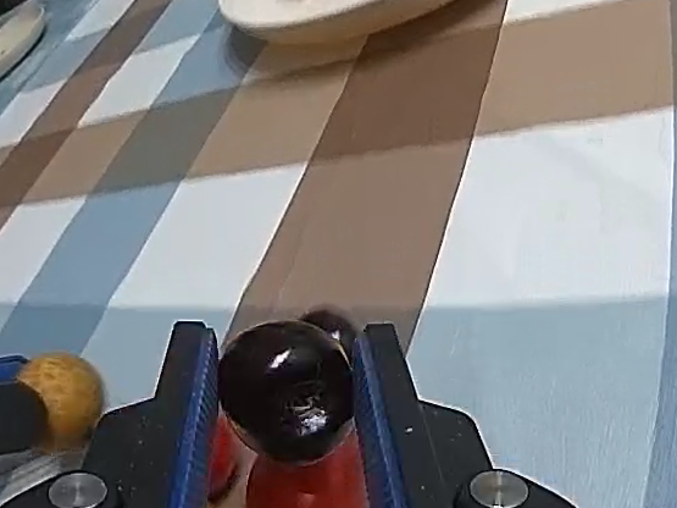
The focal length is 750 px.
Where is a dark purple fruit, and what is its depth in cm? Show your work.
Pixel: (283, 371)
Endpoints: (286, 321), (286, 462)
Size in pixels = 462 - 321 = 141 px
Actual size ≈ 2.5 cm
Depth = focal length × actual size / size in pixels = 750 × 2.5 / 141 = 13.3 cm
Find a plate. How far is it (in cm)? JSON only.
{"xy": [18, 31], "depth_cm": 107.4}
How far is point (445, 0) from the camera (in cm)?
28.5
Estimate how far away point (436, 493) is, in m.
0.080
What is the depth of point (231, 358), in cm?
12.7
